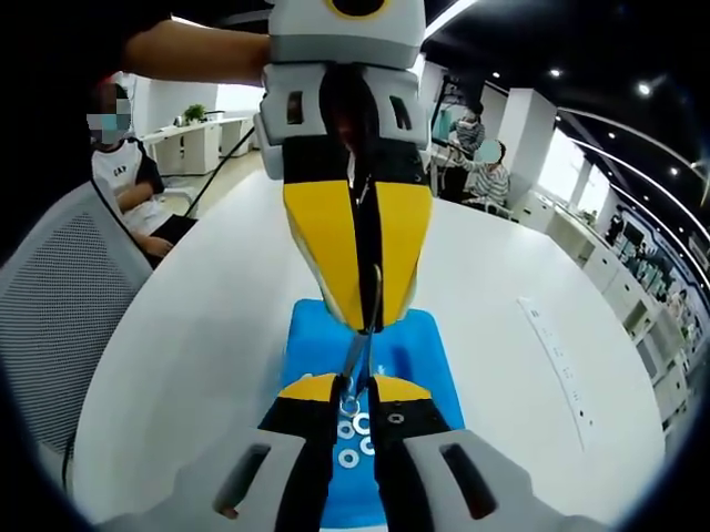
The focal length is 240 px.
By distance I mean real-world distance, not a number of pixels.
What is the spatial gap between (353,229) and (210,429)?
0.19 meters

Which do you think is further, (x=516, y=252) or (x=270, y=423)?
(x=516, y=252)

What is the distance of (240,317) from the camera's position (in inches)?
8.66

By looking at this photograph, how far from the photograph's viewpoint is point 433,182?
209.3 centimetres

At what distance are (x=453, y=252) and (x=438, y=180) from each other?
2.04 m

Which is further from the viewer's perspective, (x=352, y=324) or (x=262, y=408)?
(x=262, y=408)

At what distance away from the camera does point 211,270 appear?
0.26 metres

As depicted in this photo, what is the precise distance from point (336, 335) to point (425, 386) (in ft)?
0.30

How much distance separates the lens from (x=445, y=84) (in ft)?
4.26

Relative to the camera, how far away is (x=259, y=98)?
317.2cm

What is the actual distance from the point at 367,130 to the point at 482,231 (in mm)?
585

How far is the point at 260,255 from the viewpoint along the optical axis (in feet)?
1.00

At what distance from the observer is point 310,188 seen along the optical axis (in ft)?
0.23

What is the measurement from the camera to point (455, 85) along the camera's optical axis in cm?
125.5

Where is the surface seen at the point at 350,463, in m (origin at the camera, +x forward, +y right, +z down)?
(0.130, -0.005, 0.142)

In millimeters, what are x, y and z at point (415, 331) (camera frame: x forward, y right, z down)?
(210, 55, 57)

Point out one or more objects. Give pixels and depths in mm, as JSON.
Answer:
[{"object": "washers", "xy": [347, 431], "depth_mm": 152}, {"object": "container", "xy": [422, 367], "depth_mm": 191}]

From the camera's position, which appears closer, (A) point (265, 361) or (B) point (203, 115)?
(A) point (265, 361)
